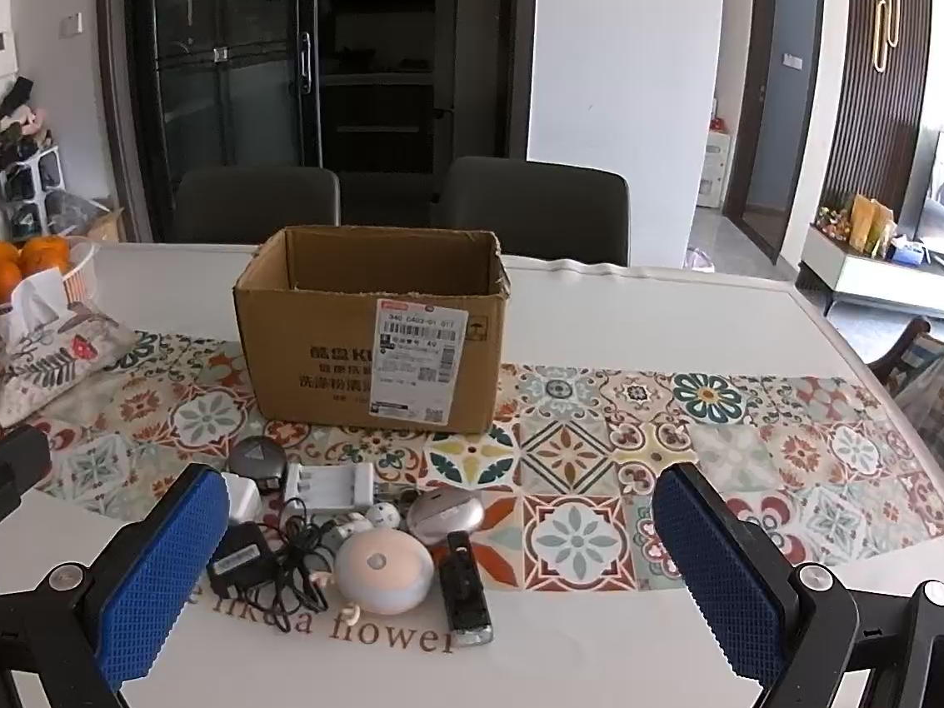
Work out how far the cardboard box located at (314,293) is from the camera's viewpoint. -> approximately 17 inches
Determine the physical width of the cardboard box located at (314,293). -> approximately 9 inches
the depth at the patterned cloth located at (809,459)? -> approximately 18 inches
